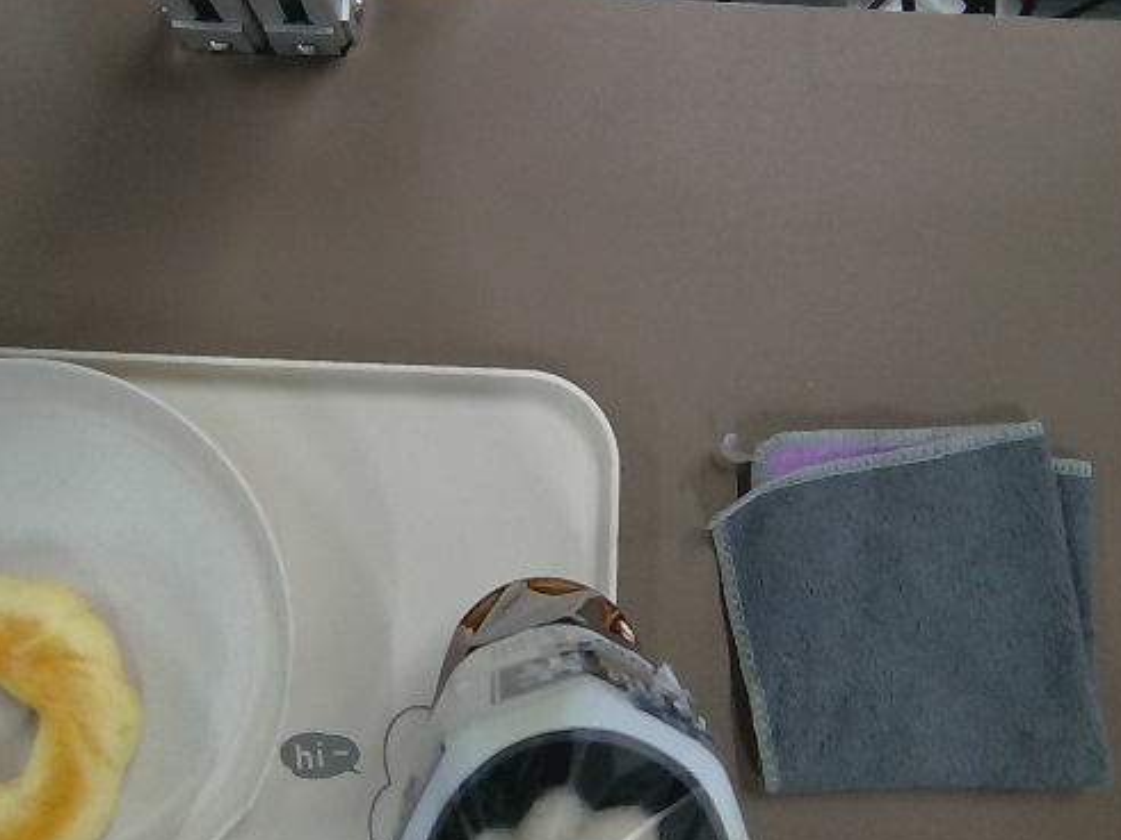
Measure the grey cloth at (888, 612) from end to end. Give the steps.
Actual size ≈ 13.0 cm
Edges: (732, 619), (1090, 604)
Apparent size = √((1090 − 732)² + (619 − 604)²) = 358 px
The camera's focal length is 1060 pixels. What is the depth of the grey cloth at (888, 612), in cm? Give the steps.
Depth = focal length × actual size ÷ apparent size = 1060 × 13.0 ÷ 358 = 38.5 cm
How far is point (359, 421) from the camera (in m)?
0.39
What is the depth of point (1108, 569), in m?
0.39
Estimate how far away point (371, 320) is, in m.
0.40
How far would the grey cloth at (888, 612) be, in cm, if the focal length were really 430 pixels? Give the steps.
Depth = focal length × actual size ÷ apparent size = 430 × 13.0 ÷ 358 = 15.6 cm
